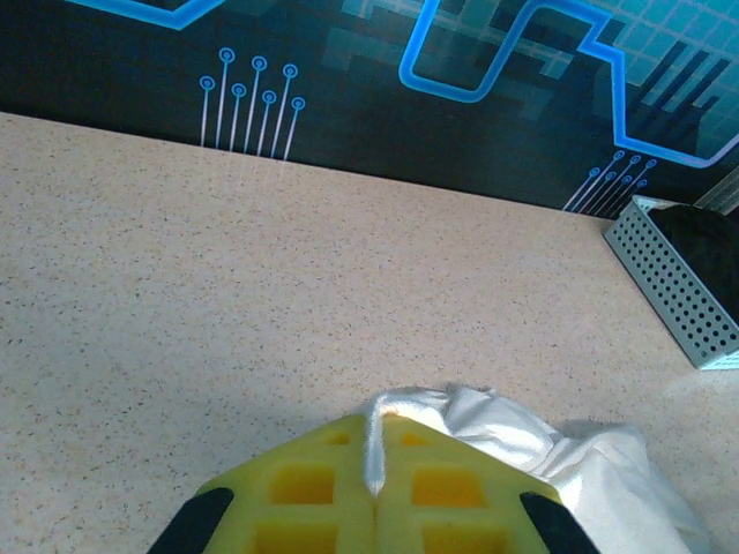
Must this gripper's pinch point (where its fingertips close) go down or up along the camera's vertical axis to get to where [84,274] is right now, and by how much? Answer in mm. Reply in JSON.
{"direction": "up", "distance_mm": 36}

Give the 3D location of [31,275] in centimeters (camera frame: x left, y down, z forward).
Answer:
(30.3, -0.1, 39.9)

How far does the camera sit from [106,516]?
0.308 m

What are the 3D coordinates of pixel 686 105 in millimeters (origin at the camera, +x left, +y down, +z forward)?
(-474, -255, 664)

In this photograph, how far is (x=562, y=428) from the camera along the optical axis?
19.32 inches

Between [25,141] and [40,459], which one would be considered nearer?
[40,459]

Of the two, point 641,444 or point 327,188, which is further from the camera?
point 327,188

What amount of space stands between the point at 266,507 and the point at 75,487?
1.111 ft

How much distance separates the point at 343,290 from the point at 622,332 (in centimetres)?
41.4

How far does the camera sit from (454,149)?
0.661 meters

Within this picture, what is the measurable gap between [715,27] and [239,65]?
0.605m

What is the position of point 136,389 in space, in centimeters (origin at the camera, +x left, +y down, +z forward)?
(19.2, 9.3, 36.8)

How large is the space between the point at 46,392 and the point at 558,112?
2.239ft

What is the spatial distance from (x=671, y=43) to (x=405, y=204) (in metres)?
0.405

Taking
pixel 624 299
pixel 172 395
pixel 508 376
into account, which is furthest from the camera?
pixel 624 299

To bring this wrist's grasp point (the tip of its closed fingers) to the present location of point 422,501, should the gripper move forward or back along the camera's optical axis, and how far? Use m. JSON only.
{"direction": "back", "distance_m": 0.022}

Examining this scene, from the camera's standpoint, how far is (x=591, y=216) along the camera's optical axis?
82.3 centimetres

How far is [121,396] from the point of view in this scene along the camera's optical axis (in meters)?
0.361

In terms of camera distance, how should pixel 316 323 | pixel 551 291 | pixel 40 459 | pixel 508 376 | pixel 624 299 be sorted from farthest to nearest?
pixel 624 299 > pixel 551 291 > pixel 508 376 > pixel 316 323 > pixel 40 459

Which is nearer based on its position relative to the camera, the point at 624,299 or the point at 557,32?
the point at 557,32

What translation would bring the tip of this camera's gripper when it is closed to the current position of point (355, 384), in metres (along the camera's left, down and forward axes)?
(0.015, 0.072, 0.347)

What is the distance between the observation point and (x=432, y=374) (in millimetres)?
479

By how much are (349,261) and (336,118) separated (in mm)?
199

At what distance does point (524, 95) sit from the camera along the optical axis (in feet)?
2.006

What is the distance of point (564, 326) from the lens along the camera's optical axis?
600mm

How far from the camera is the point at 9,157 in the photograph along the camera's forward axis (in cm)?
47.2

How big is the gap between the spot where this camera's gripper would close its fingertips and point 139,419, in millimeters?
329
